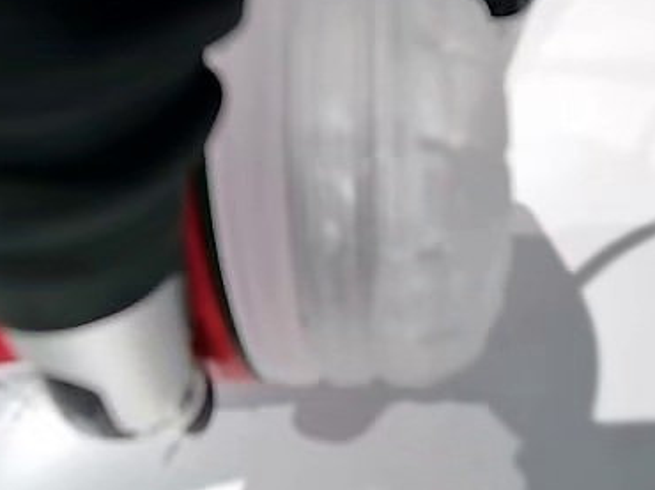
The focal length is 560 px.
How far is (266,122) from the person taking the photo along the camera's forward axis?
7.7cm

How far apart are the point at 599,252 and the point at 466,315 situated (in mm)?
132

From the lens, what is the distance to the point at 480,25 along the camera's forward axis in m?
0.09

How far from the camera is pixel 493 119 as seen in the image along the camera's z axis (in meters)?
0.08

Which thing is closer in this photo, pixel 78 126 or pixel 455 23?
pixel 78 126

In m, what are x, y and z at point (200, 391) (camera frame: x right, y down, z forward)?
(-0.024, 0.027, 0.102)

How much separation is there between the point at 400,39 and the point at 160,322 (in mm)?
52

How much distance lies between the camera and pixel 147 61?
5.2 centimetres

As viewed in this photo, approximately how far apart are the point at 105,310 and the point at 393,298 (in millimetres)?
40

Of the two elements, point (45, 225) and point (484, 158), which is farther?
point (484, 158)

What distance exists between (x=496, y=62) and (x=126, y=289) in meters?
0.06

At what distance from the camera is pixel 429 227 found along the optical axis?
0.08 metres

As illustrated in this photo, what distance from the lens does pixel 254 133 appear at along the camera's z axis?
0.255 feet

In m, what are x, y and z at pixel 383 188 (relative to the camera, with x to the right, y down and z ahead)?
(0.007, -0.008, 0.077)

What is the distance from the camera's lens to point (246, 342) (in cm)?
9.1

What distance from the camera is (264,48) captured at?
7.9 cm

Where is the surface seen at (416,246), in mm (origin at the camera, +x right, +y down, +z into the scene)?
(12, 0, 79)

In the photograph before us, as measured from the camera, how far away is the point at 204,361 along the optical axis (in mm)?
96

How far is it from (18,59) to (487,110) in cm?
6.1

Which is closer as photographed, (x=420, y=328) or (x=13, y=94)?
(x=13, y=94)

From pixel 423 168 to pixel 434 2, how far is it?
27 mm
